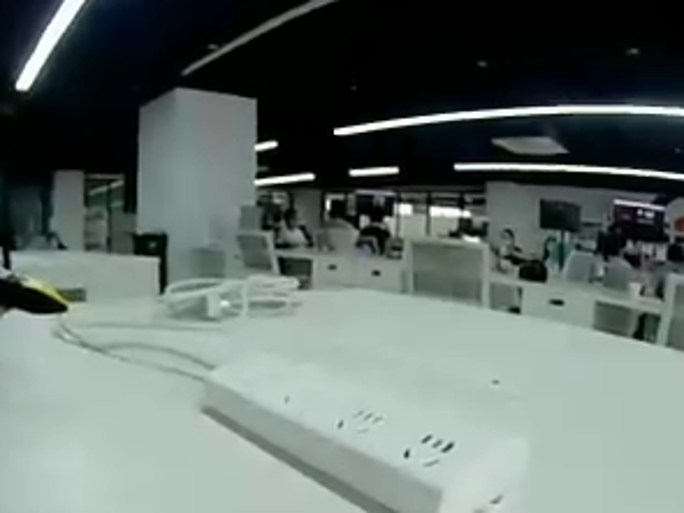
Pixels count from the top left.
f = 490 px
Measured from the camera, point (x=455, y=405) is 0.38 meters away.
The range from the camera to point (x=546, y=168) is 5.30 meters.
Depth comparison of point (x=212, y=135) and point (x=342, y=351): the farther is point (x=212, y=135).
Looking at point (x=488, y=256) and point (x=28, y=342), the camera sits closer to point (x=28, y=342).
